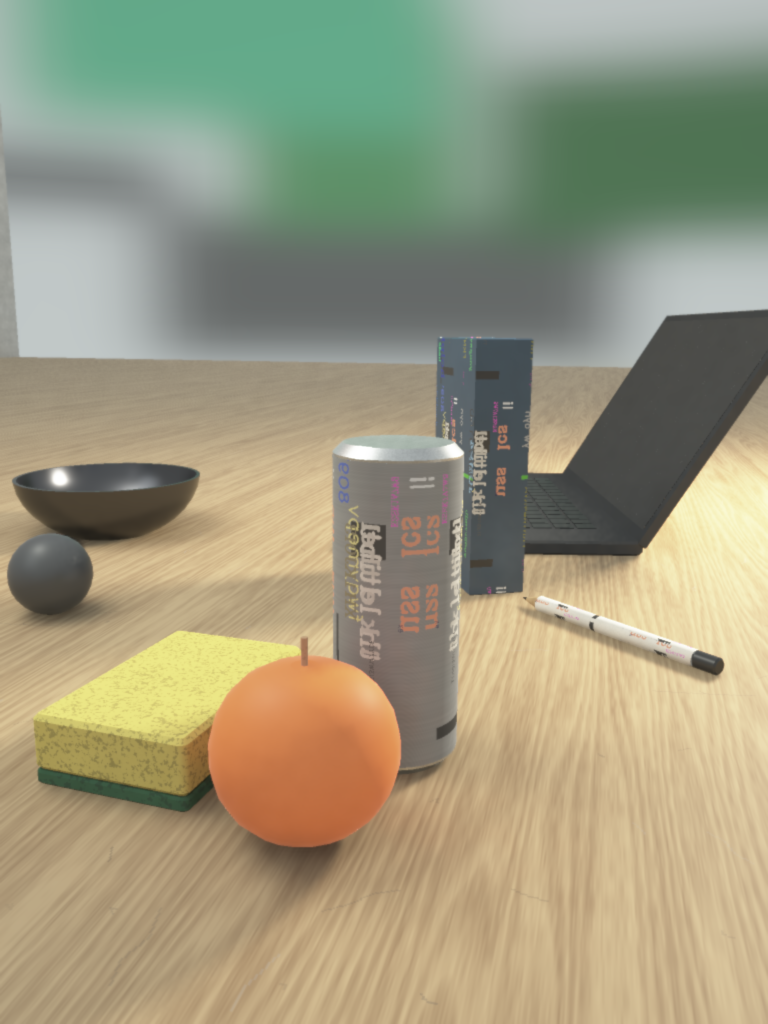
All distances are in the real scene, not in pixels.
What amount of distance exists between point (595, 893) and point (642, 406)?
27.20 inches

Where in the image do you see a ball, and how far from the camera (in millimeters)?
(50, 574), 526 millimeters

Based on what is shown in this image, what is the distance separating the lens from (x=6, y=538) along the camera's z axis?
75.1 centimetres

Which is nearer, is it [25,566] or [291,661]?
[291,661]

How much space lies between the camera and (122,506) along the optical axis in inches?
27.74

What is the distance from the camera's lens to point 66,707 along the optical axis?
0.347 metres

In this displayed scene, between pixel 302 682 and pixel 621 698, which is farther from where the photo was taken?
pixel 621 698

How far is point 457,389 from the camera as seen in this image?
60.5cm

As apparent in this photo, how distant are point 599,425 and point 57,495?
0.610m

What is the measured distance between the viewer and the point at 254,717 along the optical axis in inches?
11.24

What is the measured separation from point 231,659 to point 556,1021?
0.216m

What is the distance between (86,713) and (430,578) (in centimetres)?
14.5

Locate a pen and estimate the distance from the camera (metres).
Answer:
(630, 635), 0.502 metres

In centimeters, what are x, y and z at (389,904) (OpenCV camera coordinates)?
(0.2, 12.4, 27.5)

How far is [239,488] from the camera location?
998 millimetres

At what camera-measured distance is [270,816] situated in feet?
0.924

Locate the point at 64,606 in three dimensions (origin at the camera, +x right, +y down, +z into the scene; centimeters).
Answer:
(-19.8, 5.9, 53.9)

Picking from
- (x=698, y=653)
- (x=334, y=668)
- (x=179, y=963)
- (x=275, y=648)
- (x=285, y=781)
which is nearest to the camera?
(x=179, y=963)

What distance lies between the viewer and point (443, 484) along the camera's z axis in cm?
33.4
